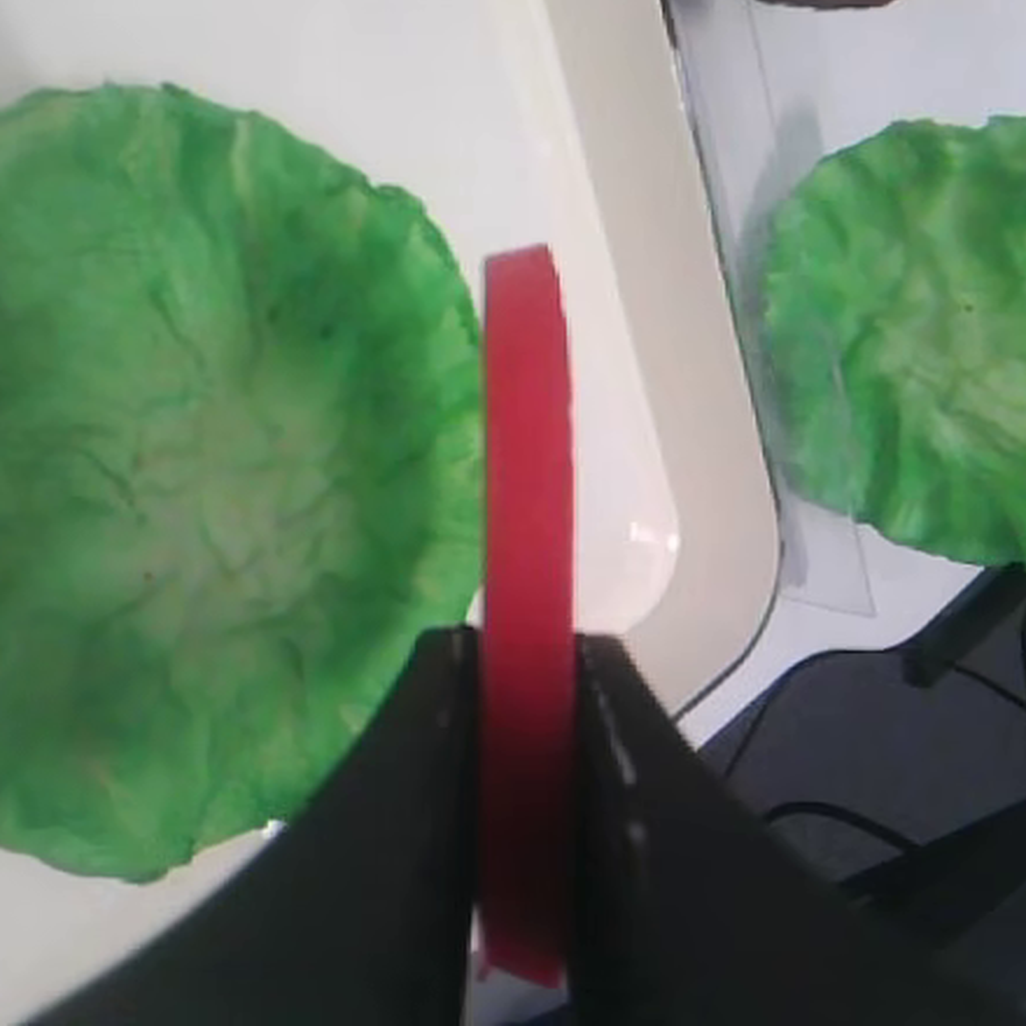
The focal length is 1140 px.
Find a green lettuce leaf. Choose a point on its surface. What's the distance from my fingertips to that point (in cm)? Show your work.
Where the fingertips would meet: at (523, 677), depth ≈ 12.1 cm
Green lettuce leaf: at (124, 397), depth ≈ 16.8 cm
Forward = object depth − fingertip depth = 16.8 − 12.1 = 4.7 cm
Right of the fingertips ≈ -5.8 cm
Down from the fingertips ≈ -3.0 cm
Distance = √(forward² + right² + down²) = √(4.7² + (-5.8)² + (-3.0)²) = 8.0 cm
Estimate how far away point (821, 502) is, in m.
0.30
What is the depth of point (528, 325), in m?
0.10
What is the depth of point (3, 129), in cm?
15.2
